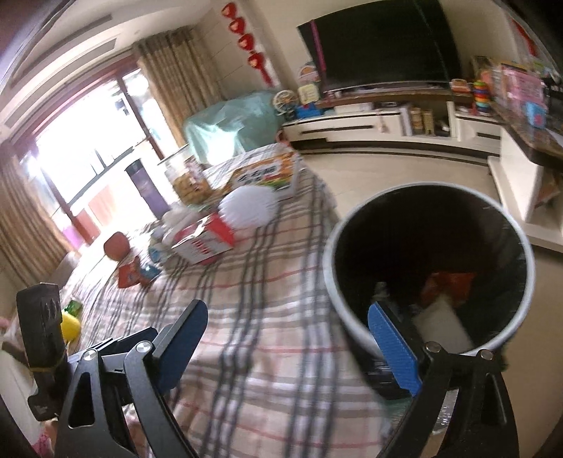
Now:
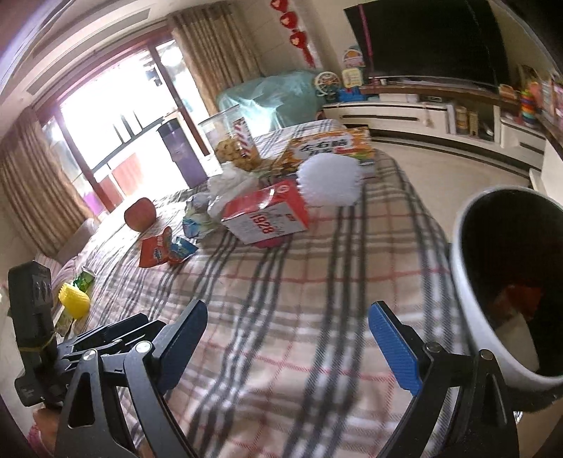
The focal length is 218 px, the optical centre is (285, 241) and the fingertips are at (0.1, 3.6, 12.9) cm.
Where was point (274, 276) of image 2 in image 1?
[209, 285]
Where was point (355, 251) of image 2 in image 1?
[260, 260]
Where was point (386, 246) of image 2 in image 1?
[282, 254]
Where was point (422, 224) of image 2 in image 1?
[316, 233]
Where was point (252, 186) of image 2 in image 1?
[194, 218]
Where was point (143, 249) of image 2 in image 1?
[120, 275]
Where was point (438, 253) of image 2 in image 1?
[319, 254]
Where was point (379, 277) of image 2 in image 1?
[274, 278]
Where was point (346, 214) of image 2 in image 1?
[261, 233]
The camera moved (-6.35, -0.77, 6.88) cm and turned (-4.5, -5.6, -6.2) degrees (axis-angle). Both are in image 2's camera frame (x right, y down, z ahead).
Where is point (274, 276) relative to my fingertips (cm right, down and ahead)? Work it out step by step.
Match in image 1: (209, 285)
Lens distortion: too large to triangulate
Depth by eye ≈ 19.9 cm
Right of the camera = (x - centre x) * depth / focal length = (274 - 285) * 19.9 / 218 = -1.0 cm
Down from the camera = (y - centre y) * depth / focal length = (276 - 241) * 19.9 / 218 = 3.2 cm
From the fingertips = (right, down, depth) - fingertips = (-1.0, 3.2, 19.9) - (0.1, 3.6, 12.9) = (-1.1, -0.4, 7.0) cm
If I closed now, would that point be between the fingertips? no
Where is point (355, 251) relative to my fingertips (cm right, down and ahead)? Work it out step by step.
Match in image 1: (260, 260)
Lens distortion: small
Corrected for the turn = (260, 260) rotated by (4.5, 5.6, 6.2) degrees = (280, 241)
Shift in x = 280 - 355 = -75 px
Pixels from centre = 280 - 285 = -5 px
Depth = (focal length * move right - pixels from centre * move ahead) / shift = (218 * (-6.35) - (-5) * 6.88) / (-75) = (-1384.3 - (-34.4)) / (-75) = -1349.9 / (-75) = 18.0 cm
Right of the camera ≈ 6.0 cm
Down from the camera ≈ 0.8 cm
From the fingertips = (right, down, depth) - fingertips = (6.0, 0.8, 18.0) - (0.1, 3.6, 12.9) = (5.9, -2.8, 5.1) cm
If I closed now, would that point be between the fingertips? no
